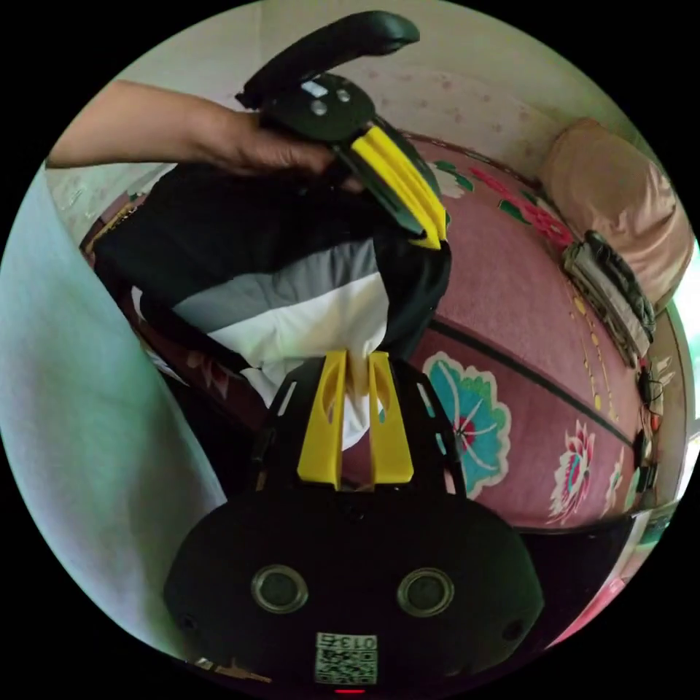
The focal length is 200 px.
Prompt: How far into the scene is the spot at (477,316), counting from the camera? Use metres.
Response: 0.264 metres

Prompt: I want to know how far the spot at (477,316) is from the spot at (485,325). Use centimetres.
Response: 1.7 centimetres

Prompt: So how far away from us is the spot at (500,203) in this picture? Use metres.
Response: 0.462 metres

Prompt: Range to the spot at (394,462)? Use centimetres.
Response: 6.2 centimetres

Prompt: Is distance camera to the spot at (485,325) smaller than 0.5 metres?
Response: yes

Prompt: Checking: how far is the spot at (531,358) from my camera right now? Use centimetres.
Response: 24.1 centimetres

